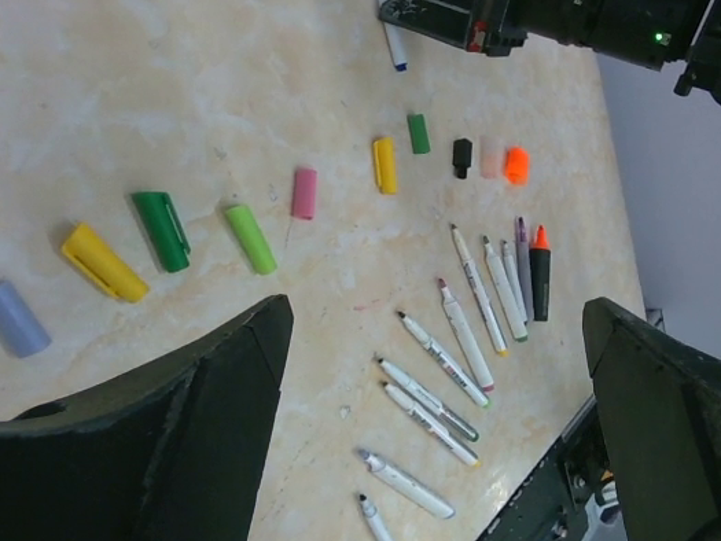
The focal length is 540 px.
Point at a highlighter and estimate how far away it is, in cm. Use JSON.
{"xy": [85, 249], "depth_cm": 23.1}
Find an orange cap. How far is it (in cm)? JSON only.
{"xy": [518, 158], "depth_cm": 53.6}
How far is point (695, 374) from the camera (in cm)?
9.1
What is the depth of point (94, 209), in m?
0.244
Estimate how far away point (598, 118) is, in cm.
75.2
